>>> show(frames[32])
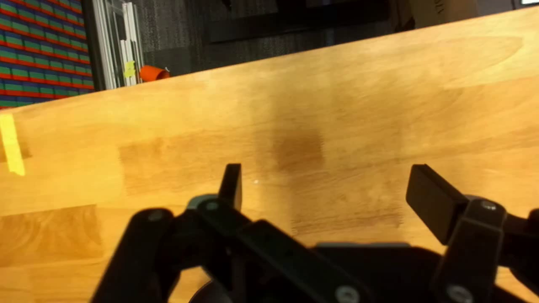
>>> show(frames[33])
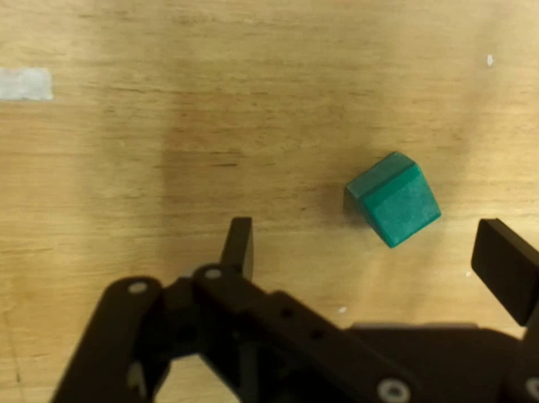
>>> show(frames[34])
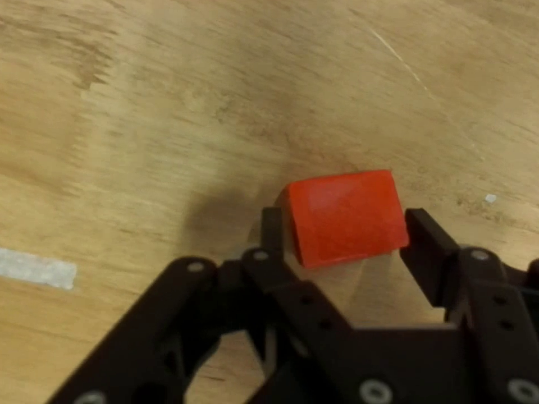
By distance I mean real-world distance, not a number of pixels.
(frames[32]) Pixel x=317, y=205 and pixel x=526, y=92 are 27 cm apart.
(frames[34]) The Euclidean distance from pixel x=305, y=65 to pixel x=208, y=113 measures 4 cm.
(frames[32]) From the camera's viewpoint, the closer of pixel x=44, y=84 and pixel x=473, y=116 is pixel x=473, y=116.
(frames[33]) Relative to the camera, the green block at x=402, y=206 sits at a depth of 20 cm.
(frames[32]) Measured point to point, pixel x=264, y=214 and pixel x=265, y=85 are 17 cm apart.
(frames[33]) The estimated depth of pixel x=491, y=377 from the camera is 8 cm.
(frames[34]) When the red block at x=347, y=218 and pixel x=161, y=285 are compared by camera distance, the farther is the red block at x=347, y=218.
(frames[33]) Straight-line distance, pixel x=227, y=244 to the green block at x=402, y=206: 10 cm.
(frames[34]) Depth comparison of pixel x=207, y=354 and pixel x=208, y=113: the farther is pixel x=208, y=113.
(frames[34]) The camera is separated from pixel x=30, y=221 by 17 cm.
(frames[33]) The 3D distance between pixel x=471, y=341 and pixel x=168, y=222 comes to 15 cm.
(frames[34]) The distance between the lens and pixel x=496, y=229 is 18 cm.
